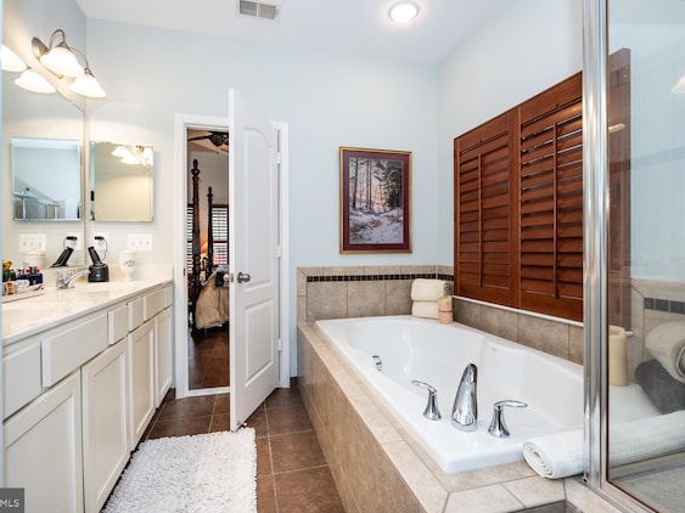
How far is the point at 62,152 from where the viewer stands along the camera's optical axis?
1867 mm

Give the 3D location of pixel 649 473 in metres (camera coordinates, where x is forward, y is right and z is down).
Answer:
(0.89, 0.79, 0.56)

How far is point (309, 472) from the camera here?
5.10 ft

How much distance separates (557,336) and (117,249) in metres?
2.75

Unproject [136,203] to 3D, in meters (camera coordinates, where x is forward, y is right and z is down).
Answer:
(2.25, -1.45, -0.37)

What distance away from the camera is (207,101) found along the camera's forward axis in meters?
2.38

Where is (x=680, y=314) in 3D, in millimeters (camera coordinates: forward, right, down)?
(1028, 1009, 173)

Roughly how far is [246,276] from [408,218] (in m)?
1.47

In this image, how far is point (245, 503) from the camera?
1336 mm

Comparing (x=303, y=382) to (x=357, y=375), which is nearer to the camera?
(x=357, y=375)

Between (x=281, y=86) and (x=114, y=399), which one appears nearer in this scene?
(x=114, y=399)

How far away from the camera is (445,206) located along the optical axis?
2.74 metres

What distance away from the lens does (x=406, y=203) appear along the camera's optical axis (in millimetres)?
2795

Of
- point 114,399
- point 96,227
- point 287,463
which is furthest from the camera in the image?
point 96,227

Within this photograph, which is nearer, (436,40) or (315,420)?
(315,420)

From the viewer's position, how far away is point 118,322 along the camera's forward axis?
4.59 feet

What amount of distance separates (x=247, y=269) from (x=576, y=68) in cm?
203

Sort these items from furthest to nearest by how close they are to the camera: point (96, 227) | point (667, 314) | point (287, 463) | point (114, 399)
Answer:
point (96, 227) > point (287, 463) > point (114, 399) > point (667, 314)

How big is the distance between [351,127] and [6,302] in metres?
2.34

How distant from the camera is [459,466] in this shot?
91 centimetres

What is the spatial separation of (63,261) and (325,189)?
5.80ft

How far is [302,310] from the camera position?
8.43 ft

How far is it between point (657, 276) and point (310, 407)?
1758 millimetres
